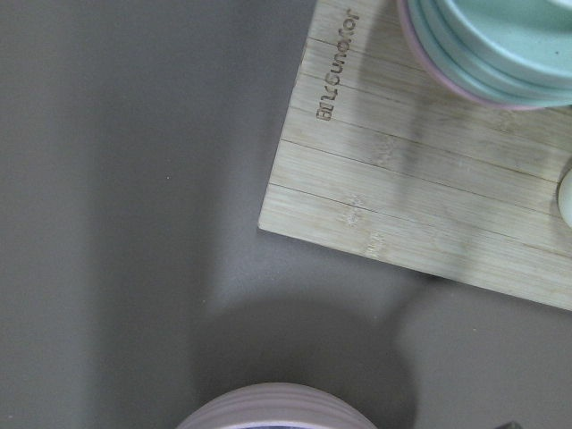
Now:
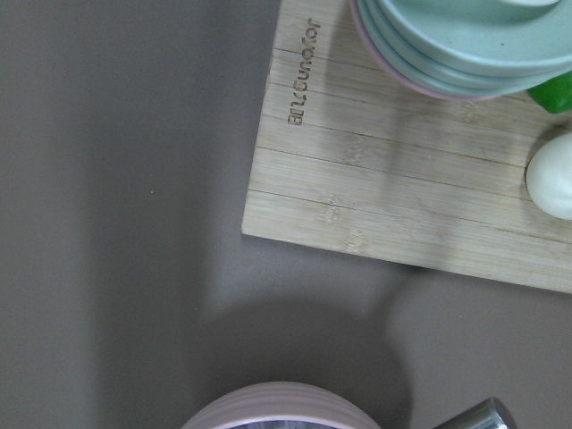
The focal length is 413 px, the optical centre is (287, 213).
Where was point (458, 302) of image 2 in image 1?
[473, 315]
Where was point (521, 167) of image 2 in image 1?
[554, 182]
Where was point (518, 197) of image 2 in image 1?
[548, 213]
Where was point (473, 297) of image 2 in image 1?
[489, 311]
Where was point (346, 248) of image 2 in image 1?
[365, 251]
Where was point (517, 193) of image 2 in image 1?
[547, 209]
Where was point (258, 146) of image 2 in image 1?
[283, 138]
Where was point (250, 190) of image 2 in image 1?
[271, 184]
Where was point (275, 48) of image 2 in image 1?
[310, 38]
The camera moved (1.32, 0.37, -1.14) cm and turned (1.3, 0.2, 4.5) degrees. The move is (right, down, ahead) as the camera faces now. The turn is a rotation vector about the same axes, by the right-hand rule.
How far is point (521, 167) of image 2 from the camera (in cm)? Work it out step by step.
Match in image 1: (554, 182)
Lens distortion: small
With the camera's turn undone = (554, 182) rotated by (-1.3, -0.2, -4.5) degrees = (549, 171)
Parallax in x = 549 − 521 = 28 px
Pixels from centre = 549 − 287 = 262 px
Depth = (focal length × move right − pixels from centre × move ahead) ÷ parallax = (413 × 1.32 − 262 × (-1.14)) ÷ 28 = (545.16 − (-298.68)) ÷ 28 = 843.84 ÷ 28 = 30.1 cm
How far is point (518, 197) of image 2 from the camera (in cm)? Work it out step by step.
Match in image 1: (548, 213)
Lens distortion: small
With the camera's turn undone = (548, 213) rotated by (-1.3, -0.2, -4.5) degrees = (545, 202)
Parallax in x = 545 − 518 = 27 px
Pixels from centre = 545 − 287 = 258 px
Depth = (focal length × move right − pixels from centre × move ahead) ÷ parallax = (413 × 1.32 − 258 × (-1.14)) ÷ 27 = (545.16 − (-294.12)) ÷ 27 = 839.28 ÷ 27 = 31.1 cm
